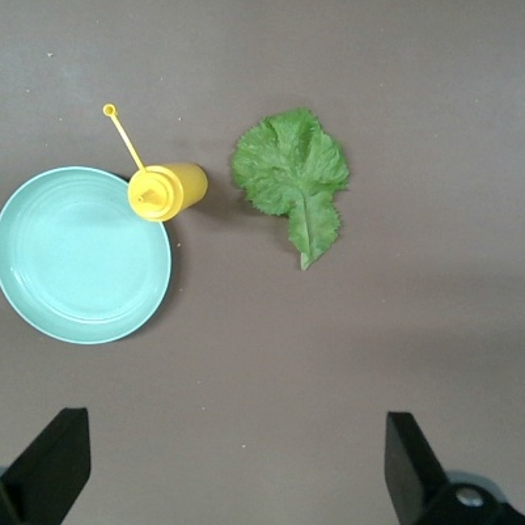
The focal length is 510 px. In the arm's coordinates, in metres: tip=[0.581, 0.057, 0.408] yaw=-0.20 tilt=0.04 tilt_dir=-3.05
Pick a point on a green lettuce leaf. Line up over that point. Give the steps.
Green lettuce leaf: pixel (288, 164)
Where the gripper would land: (276, 245)
Offset right in the image ≈ 0.014 m
Offset up in the image ≈ 0.090 m
Image right, in the arm's axes = (cos(yaw), sin(yaw)) = (cos(-0.20), sin(-0.20)) = (0.980, -0.199)
Image up, in the arm's axes = (-sin(yaw), cos(yaw)) = (0.199, 0.980)
Move = offset right × image right + offset up × image up = 0.014 × (0.980, -0.199) + 0.090 × (0.199, 0.980) = (0.032, 0.085) m
New position = tip + move = (0.581, 0.057) + (0.032, 0.085) = (0.613, 0.142) m
Length of the move = √(0.032² + 0.085²) = 0.091 m
Lined up already (within 0.02 m)? 0.091 ≥ 0.02, so no
